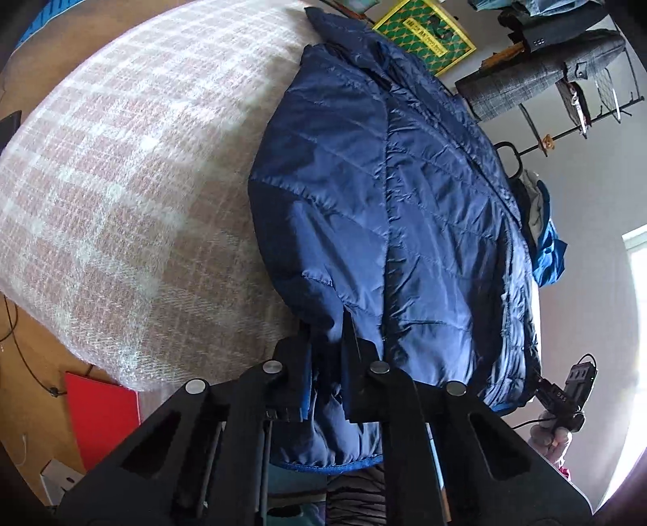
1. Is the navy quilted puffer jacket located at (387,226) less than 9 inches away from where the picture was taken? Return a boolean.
True
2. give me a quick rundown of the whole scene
A navy quilted puffer is spread on a bed with a pale checked cover, and the black gripper jaws are at its near edge. Clothes hang from a rail on the wall, and a green and yellow patterned item sits past the jacket. There's a red flat item near the floor on the left, and a hand is visible near a second black device on the right.
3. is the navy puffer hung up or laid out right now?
Laid out on the bed
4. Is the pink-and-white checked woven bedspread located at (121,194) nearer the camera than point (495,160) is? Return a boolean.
True
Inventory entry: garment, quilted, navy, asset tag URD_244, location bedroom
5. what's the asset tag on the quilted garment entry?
The asset tag is URD_244.
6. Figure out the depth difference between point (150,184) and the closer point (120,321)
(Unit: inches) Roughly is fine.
1 inch
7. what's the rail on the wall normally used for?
Hanging clothes
